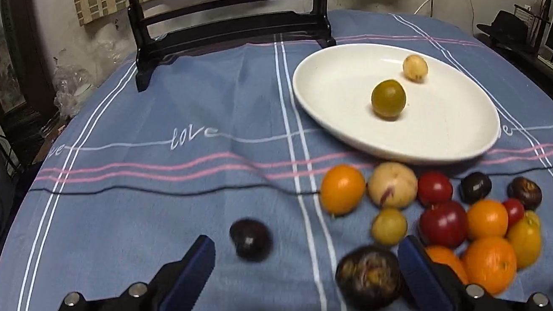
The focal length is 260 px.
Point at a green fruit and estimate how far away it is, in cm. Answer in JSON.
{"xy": [388, 97], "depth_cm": 26.0}
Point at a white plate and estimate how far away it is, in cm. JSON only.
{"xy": [449, 120], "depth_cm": 27.8}
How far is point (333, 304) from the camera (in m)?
0.150
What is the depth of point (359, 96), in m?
0.308
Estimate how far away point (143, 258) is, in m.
0.167
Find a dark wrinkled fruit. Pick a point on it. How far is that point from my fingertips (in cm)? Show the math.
Where the fingertips would meet: at (304, 234), depth ≈ 13.1 cm
Dark wrinkled fruit: at (253, 240), depth ≈ 16.7 cm
Forward = object depth − fingertip depth = 16.7 − 13.1 = 3.6 cm
Right of the fingertips ≈ -3.5 cm
Down from the fingertips ≈ 1.5 cm
Straight-line distance = √(forward² + right² + down²) = √(3.6² + (-3.5)² + 1.5²) = 5.2 cm
